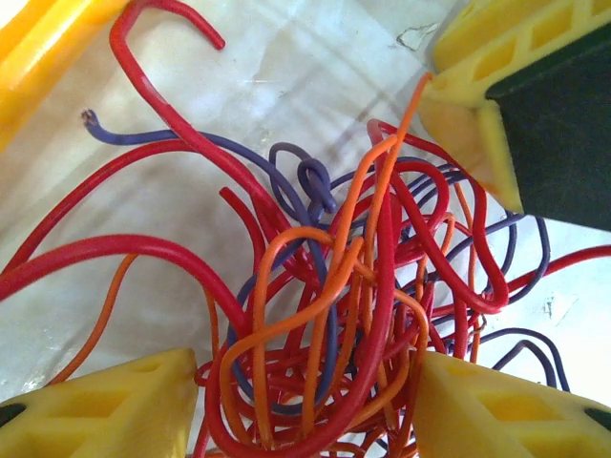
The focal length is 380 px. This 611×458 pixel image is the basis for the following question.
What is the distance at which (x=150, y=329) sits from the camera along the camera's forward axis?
0.329 ft

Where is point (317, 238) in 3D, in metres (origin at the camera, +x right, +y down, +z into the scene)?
(0.004, 0.001, 0.080)

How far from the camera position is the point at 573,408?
64 mm

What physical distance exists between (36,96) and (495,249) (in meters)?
0.139

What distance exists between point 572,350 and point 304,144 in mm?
136

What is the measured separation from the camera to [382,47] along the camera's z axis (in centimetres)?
11.8

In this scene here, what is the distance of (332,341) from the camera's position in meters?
0.080

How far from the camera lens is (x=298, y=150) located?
109mm

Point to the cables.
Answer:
(375, 287)

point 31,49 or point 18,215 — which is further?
point 18,215

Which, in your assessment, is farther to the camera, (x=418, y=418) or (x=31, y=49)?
(x=418, y=418)

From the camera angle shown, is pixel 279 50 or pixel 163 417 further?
pixel 279 50

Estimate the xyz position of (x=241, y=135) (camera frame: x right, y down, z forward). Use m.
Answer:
(-0.016, -0.027, 0.106)

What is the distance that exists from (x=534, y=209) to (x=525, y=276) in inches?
1.96

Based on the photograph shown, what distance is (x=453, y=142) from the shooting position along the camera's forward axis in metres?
0.098

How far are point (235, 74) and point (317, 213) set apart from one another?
0.045 m

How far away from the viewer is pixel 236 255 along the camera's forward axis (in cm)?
10.6

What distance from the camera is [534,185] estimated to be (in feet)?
0.278
